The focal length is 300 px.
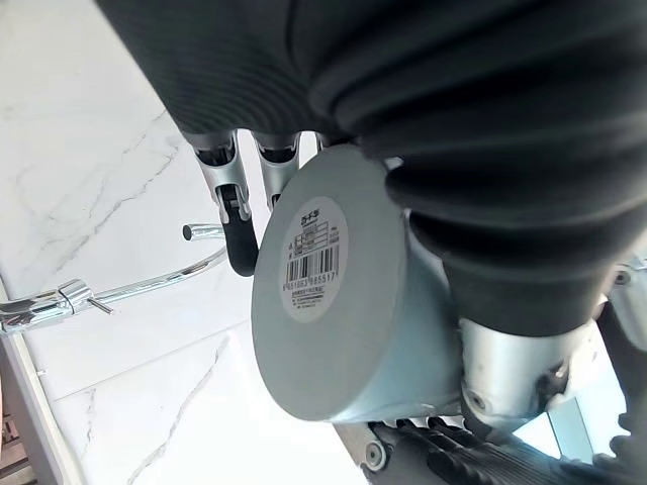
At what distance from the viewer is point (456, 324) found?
0.256 feet

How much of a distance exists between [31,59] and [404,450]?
746mm

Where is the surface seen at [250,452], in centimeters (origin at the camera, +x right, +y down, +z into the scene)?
(-15.6, 38.3, 58.1)

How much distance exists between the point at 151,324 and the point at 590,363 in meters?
0.591

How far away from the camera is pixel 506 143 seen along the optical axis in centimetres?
4.8

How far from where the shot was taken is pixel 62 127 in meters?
0.499

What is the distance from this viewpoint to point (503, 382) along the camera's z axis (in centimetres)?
7.5

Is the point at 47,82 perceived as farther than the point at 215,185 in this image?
Yes

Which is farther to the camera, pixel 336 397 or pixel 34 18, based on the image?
pixel 34 18

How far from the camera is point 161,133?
58.6 cm

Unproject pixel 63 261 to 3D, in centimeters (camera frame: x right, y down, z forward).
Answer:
(-41.4, 1.7, 47.1)

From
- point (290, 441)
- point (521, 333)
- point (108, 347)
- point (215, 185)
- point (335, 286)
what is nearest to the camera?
point (521, 333)

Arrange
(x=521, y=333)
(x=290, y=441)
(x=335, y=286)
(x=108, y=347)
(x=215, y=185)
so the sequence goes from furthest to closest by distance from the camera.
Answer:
1. (x=290, y=441)
2. (x=108, y=347)
3. (x=215, y=185)
4. (x=335, y=286)
5. (x=521, y=333)

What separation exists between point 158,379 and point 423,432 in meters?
0.541

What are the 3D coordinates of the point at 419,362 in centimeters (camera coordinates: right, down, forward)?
(2.1, 2.7, 7.5)

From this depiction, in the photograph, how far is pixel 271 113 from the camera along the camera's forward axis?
0.271 ft

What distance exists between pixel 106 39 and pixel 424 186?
759 mm

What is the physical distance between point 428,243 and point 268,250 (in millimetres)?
74

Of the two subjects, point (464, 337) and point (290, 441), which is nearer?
point (464, 337)

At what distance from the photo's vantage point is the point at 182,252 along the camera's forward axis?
0.572 meters

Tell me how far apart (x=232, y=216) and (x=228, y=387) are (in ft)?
1.748

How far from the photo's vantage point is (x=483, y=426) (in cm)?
9.5

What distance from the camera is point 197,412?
1.776 feet
